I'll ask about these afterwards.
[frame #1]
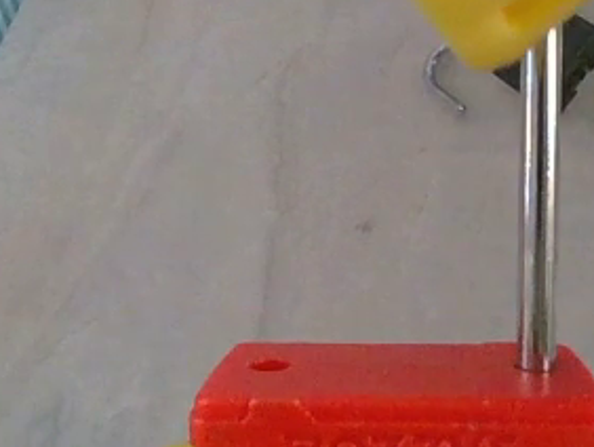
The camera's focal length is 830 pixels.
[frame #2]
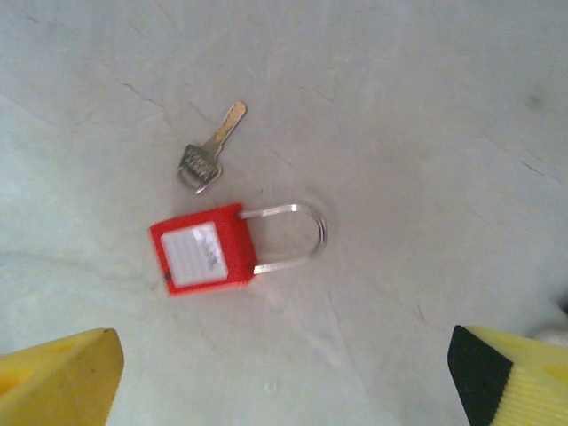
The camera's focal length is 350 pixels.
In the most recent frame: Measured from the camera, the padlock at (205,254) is 7 inches away.
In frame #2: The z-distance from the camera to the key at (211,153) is 7 inches.
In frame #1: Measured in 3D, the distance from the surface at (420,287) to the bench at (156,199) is 7 inches.
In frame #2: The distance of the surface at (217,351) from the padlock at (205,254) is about 3 inches.
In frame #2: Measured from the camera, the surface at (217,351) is 8 inches away.
